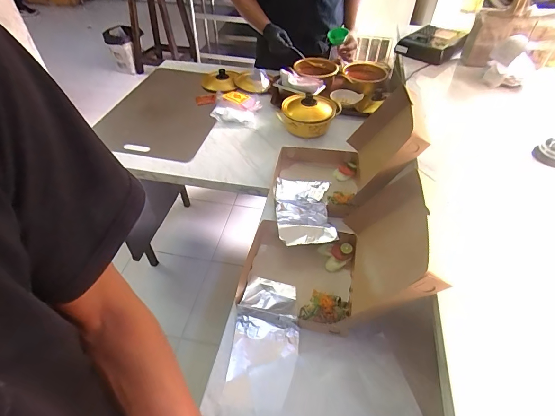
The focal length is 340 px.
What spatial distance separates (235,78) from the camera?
1.36m

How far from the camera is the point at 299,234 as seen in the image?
75.9cm

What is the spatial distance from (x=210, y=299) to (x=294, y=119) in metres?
0.93

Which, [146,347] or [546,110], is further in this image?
[546,110]

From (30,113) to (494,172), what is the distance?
46.53 inches

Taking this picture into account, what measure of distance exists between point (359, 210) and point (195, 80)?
969mm

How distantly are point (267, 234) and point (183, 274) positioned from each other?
3.194 ft

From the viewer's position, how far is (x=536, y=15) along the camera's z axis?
0.87 m

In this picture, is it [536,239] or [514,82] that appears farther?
[536,239]

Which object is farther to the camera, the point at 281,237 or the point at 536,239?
the point at 536,239

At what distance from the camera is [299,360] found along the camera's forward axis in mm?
630

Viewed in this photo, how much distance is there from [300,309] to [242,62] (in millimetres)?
2469

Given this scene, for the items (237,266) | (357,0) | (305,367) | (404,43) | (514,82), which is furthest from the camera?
(237,266)

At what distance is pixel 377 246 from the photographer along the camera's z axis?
0.75 m

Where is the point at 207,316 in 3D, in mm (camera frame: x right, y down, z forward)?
(-315, 490, 1520)

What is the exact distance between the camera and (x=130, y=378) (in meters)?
0.34

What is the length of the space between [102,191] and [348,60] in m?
1.26

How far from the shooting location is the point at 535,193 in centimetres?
100.8

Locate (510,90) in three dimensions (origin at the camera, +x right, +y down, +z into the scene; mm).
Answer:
(628, -317, 909)

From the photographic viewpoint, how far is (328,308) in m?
0.66

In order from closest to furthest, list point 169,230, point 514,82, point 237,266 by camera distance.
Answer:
point 514,82 → point 237,266 → point 169,230

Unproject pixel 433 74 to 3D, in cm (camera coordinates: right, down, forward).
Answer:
(46.5, -40.0, 100.9)

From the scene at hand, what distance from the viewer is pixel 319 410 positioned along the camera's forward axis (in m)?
0.58
